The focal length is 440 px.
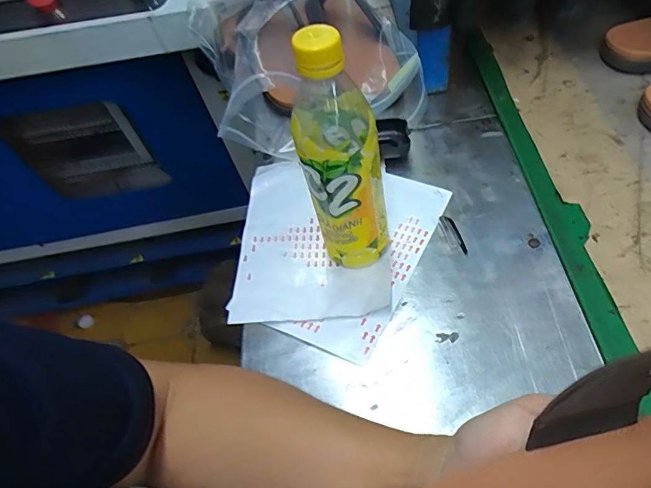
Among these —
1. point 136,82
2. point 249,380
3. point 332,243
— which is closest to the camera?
point 249,380

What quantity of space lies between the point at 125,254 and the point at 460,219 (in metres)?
1.15

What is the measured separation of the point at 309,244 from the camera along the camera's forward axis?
1.476 ft

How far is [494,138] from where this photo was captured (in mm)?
491

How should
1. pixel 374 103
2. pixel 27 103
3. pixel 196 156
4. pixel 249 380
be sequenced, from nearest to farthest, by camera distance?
pixel 249 380 → pixel 374 103 → pixel 27 103 → pixel 196 156

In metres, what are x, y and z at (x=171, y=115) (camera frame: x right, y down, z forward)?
(-0.317, -0.271, 0.992)

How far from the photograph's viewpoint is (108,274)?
139.7 cm

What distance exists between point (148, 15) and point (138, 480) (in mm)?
668

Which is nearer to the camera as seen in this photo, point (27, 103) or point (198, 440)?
point (198, 440)

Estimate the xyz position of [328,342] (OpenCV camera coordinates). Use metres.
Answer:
(0.005, 0.086, 0.385)

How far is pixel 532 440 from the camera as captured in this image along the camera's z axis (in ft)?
0.65

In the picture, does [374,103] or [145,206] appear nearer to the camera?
[374,103]

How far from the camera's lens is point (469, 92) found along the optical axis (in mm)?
541

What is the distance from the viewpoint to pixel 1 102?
0.93m

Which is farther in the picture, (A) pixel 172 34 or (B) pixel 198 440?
(A) pixel 172 34

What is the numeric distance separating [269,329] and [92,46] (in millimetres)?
610

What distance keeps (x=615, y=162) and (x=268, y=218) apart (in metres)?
0.38

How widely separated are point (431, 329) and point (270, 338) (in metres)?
0.14

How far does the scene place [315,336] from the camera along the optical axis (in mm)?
390

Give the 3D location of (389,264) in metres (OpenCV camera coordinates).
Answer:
(0.063, 0.020, 0.417)

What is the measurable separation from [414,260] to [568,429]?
9.32 inches

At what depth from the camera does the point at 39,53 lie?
778 millimetres

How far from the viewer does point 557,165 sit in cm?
45.3
